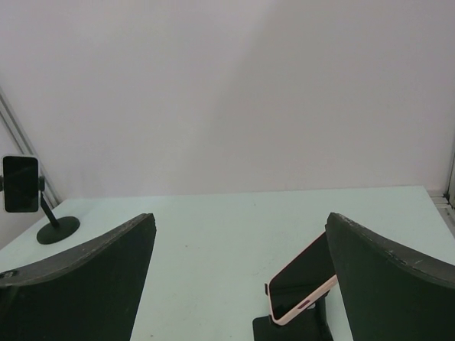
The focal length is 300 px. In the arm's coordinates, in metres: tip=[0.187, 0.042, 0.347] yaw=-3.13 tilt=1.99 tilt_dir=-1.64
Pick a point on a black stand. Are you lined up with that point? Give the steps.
Black stand: at (305, 336)
Where the gripper would land if lowered straight down: below the image
Error right in the image ~ 0.034 m
Error up in the image ~ 0.163 m
Image right, in the arm's axes = (cos(yaw), sin(yaw)) = (cos(-3.13), sin(-3.13)) = (-1.000, -0.012)
Image up, in the arm's axes = (-sin(yaw), cos(yaw)) = (0.012, -1.000)
Move = error right * image right + error up * image up = 0.034 * (-1.000, -0.012) + 0.163 * (0.012, -1.000) = (-0.032, -0.163) m
Goal = tip + move = (0.187, 0.042) + (-0.032, -0.163) = (0.155, -0.121) m
Length of the move = sqrt((-0.032)**2 + (-0.163)**2) = 0.166 m
Lined up (within 0.02 m)? 0.166 >= 0.02, so no
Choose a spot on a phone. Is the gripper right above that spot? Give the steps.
Phone: at (309, 277)
Where the gripper would land if lowered straight down: below the image
Error right in the image ~ 0.049 m
Error up in the image ~ 0.164 m
Image right, in the arm's axes = (cos(yaw), sin(yaw)) = (cos(-3.13), sin(-3.13)) = (-1.000, -0.012)
Image up, in the arm's axes = (-sin(yaw), cos(yaw)) = (0.012, -1.000)
Move = error right * image right + error up * image up = 0.049 * (-1.000, -0.012) + 0.164 * (0.012, -1.000) = (-0.047, -0.165) m
Goal = tip + move = (0.187, 0.042) + (-0.047, -0.165) = (0.140, -0.123) m
Length of the move = sqrt((-0.047)**2 + (-0.165)**2) = 0.172 m
Lined up (within 0.02 m)? 0.172 >= 0.02, so no
